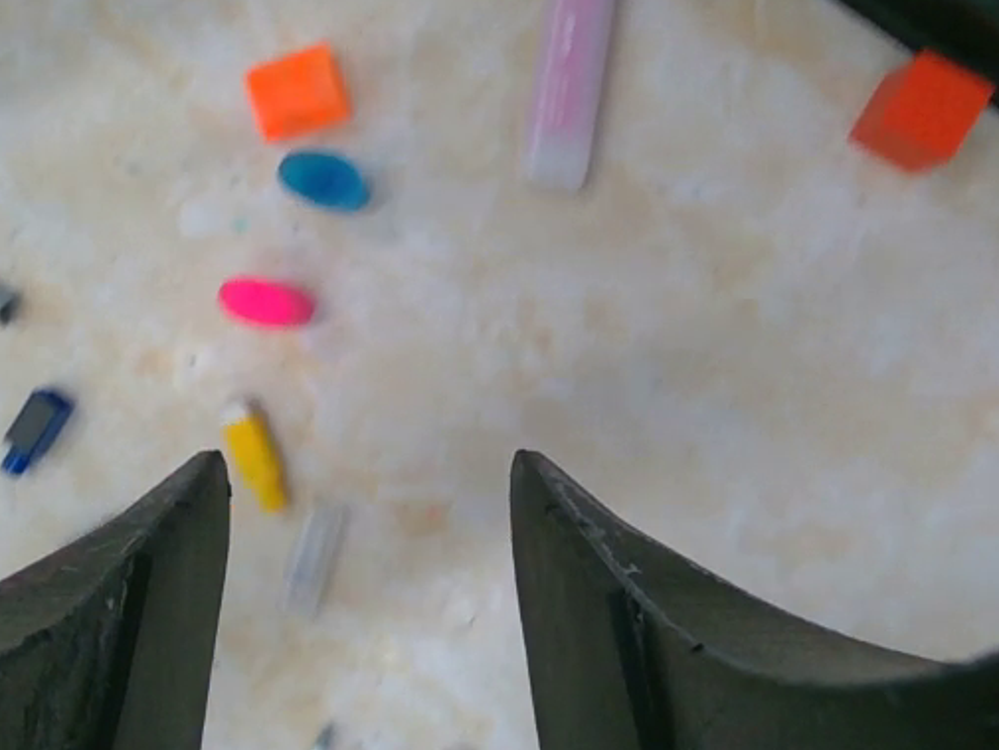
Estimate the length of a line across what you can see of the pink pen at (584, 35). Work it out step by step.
Physical span ≈ 2.1 cm
Edges: (547, 30), (609, 39)
Span in the image = sqrt((609 - 547)^2 + (39 - 30)^2) = 63 px
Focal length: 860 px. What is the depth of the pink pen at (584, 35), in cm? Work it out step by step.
Depth = focal length * physical span / span in the image = 860 * 2.1 / 63 = 28.7 cm
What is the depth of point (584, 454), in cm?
29.9
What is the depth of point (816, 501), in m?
0.29
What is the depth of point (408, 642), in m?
0.31
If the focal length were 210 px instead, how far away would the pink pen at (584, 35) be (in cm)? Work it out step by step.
Depth = focal length * physical span / span in the image = 210 * 2.1 / 63 = 7.0 cm
